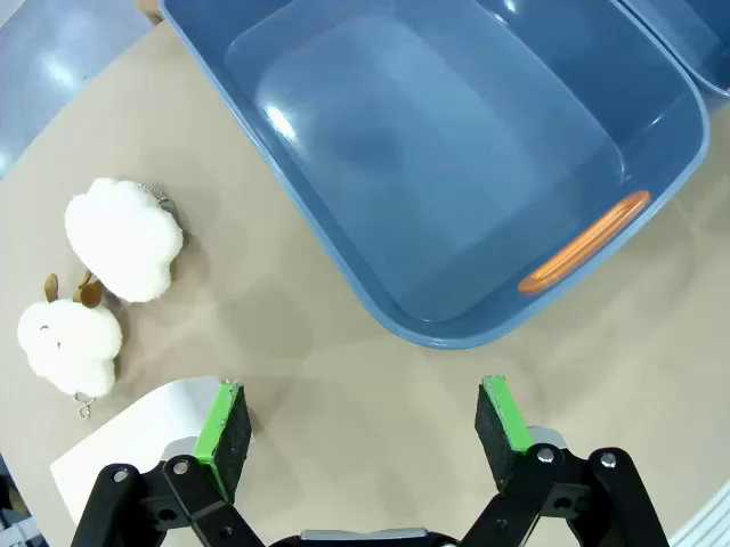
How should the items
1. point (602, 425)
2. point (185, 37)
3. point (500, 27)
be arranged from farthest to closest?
point (500, 27), point (602, 425), point (185, 37)

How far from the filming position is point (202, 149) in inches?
10.70

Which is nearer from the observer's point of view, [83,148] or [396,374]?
[396,374]

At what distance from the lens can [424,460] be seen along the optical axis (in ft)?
0.76

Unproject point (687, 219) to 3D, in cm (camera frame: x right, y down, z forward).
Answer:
(22.9, -4.3, 22.8)

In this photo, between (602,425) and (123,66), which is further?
(123,66)

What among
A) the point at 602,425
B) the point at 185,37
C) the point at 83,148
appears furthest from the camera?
the point at 83,148

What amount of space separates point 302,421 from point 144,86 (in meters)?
0.29

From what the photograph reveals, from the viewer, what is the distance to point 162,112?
11.06 inches

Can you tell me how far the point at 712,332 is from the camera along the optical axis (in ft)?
0.71

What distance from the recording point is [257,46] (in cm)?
27.3

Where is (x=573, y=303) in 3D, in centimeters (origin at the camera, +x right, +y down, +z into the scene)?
(12.8, 1.5, 23.2)

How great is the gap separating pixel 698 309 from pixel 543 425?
0.14m

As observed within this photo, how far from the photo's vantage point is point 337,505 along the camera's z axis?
0.765ft

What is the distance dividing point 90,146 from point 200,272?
0.553 ft

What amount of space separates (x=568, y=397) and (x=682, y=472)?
121 mm

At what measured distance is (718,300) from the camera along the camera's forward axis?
21.8 centimetres

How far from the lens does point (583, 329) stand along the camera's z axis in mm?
230

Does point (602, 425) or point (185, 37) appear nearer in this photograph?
point (185, 37)

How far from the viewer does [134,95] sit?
287mm

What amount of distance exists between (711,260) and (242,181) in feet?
1.11

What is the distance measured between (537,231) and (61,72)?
2121 mm

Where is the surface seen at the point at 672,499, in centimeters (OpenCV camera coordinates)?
(22.0, 15.8, 20.5)
